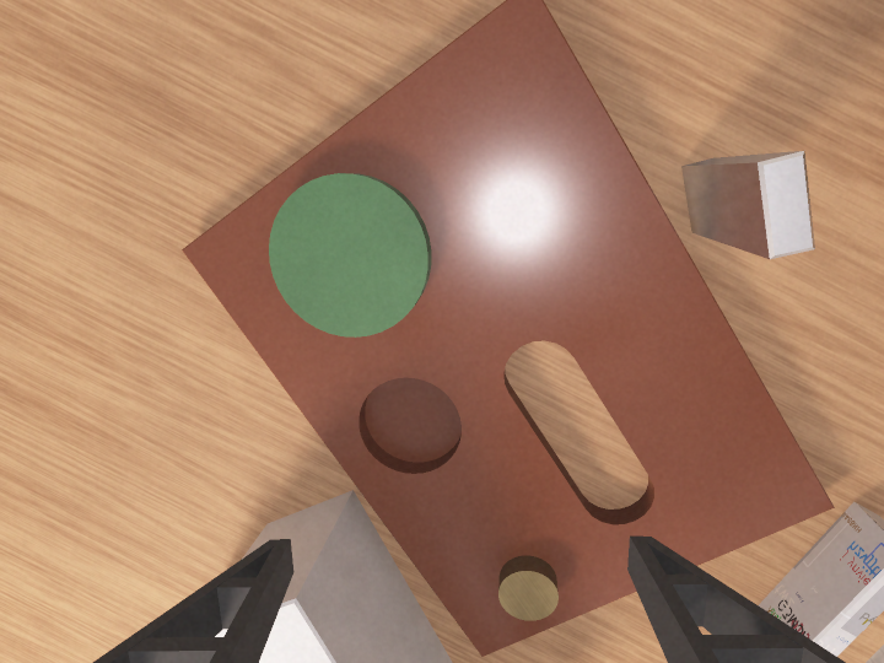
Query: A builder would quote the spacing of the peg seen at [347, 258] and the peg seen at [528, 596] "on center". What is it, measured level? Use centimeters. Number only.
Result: 13.6
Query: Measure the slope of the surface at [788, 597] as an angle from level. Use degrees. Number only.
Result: 90
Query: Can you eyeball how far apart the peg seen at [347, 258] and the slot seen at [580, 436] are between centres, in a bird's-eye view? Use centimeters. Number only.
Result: 9.9
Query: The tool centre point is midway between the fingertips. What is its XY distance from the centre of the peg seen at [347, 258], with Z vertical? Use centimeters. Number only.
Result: 6.9
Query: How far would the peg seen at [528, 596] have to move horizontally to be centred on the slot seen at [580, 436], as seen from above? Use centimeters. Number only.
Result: 6.2
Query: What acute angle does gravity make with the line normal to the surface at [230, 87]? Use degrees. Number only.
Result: 0
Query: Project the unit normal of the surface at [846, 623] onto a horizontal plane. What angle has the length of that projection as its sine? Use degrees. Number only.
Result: 1
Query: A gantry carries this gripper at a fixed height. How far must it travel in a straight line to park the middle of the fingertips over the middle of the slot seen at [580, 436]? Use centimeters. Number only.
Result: 3.5
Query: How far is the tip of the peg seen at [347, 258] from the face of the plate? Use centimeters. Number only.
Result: 0.7
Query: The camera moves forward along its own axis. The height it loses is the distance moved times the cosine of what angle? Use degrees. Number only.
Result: 17
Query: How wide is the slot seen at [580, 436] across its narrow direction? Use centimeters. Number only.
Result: 2.5
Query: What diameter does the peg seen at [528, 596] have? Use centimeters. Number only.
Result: 2.2
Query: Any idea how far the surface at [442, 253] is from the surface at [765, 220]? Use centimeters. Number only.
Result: 9.3
